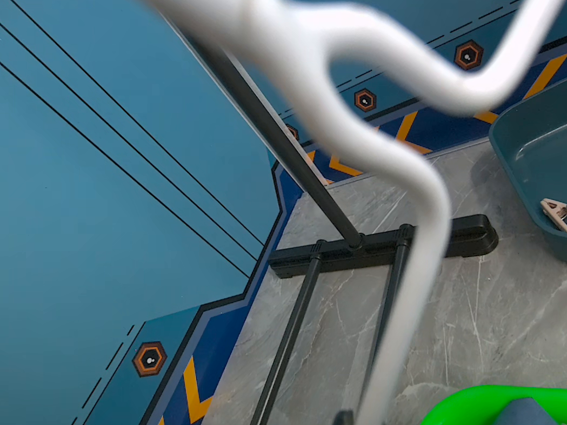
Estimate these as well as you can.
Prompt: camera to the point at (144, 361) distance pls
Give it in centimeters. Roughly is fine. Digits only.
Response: 56

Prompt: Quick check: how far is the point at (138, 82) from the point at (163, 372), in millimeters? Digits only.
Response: 418

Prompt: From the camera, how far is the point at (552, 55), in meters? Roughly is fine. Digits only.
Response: 0.49

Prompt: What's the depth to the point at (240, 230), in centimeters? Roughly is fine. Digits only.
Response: 73

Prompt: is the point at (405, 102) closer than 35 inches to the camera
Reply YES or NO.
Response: YES

